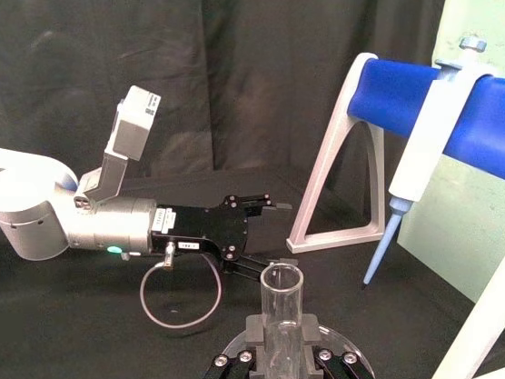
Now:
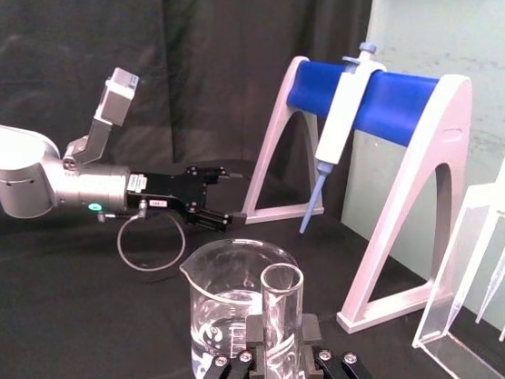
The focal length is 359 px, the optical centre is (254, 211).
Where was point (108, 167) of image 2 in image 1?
[130, 202]
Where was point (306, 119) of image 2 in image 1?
[370, 129]
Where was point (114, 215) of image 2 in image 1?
[140, 254]
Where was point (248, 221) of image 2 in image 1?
[296, 250]
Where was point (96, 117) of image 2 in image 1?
[108, 151]
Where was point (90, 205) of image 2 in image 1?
[109, 248]
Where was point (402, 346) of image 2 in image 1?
out of view
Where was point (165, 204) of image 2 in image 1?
[197, 246]
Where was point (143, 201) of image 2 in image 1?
[170, 243]
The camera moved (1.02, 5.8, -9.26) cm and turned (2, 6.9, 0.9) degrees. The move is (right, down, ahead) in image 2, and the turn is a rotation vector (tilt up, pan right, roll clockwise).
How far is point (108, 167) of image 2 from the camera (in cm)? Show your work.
Same point in image 1: (130, 202)
Lens distortion: small
With the camera's turn undone = (130, 202) rotated by (-2, -6.9, -0.9) degrees = (79, 217)
Shift in y = 217 − 167 = 50 px
Pixels from centre = 217 − 211 = 6 px
Depth = (focal length × move down − pixels from centre × move ahead) / shift = (359 × 5.8 − 6 × (-9.26)) / 50 = (2082.2 − (-55.56)) / 50 = 2137.76 / 50 = 42.8 cm
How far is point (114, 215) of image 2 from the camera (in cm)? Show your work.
Same point in image 1: (140, 254)
Lens distortion: small
With the camera's turn undone = (140, 254) rotated by (-2, -6.9, -0.9) degrees = (90, 271)
Shift in y = 271 − 215 = 56 px
Pixels from centre = 271 − 211 = 60 px
Depth = (focal length × move down − pixels from centre × move ahead) / shift = (359 × 5.8 − 60 × (-9.26)) / 56 = (2082.2 − (-555.6)) / 56 = 2637.8 / 56 = 47.1 cm
